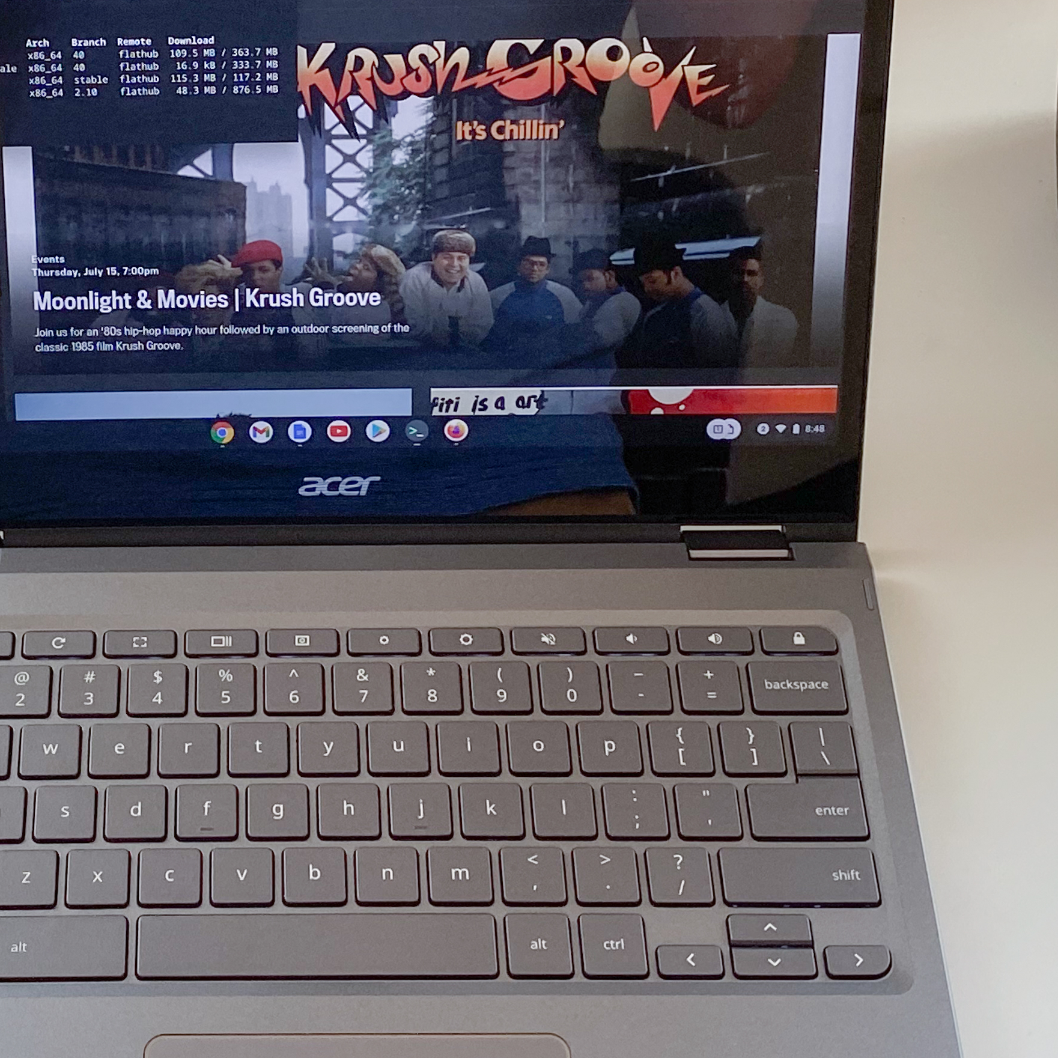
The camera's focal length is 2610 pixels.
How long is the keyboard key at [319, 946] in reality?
9.1 cm.
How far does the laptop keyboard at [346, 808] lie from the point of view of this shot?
68.7 cm.
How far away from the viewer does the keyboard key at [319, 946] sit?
66.5 cm.
